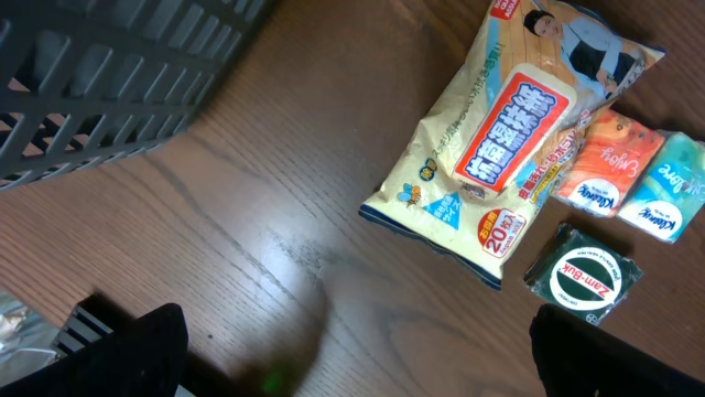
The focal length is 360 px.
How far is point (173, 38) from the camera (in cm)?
19.1
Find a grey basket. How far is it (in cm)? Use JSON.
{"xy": [114, 64], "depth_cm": 16.6}
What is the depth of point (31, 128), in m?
0.15
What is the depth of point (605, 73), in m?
0.24
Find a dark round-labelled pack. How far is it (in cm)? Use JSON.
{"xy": [581, 276], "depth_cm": 28.8}
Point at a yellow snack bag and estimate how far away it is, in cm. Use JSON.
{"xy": [549, 66], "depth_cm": 23.9}
